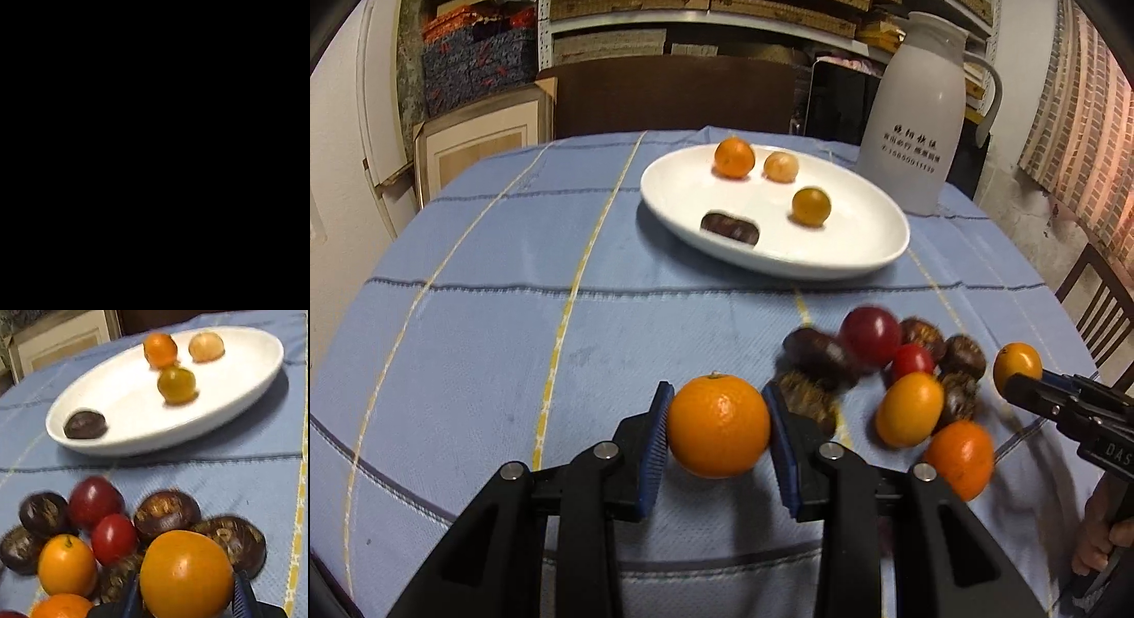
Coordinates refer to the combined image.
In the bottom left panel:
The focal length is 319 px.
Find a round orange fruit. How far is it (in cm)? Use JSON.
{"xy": [186, 579], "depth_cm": 10.9}
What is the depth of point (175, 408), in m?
0.303
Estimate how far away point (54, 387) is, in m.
0.511
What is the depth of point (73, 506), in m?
0.200
